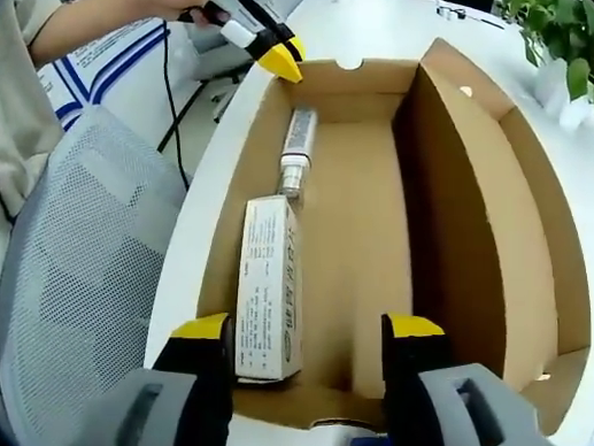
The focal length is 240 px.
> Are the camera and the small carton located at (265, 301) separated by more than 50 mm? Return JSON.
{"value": true}
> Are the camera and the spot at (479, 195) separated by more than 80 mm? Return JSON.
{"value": true}
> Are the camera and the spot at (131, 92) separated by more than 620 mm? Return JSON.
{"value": true}
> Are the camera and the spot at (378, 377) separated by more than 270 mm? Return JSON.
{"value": false}
